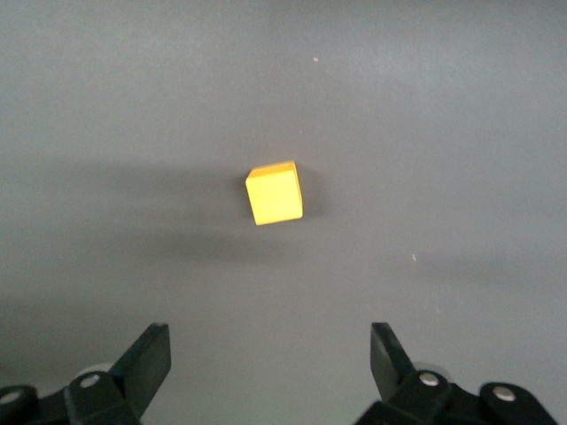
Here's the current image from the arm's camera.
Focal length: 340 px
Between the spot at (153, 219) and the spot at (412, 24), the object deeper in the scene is the spot at (153, 219).
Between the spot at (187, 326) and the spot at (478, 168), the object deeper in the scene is the spot at (187, 326).
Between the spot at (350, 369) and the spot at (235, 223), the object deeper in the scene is the spot at (350, 369).
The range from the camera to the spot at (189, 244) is 424 millimeters.
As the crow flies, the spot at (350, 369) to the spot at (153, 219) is 336 millimeters.
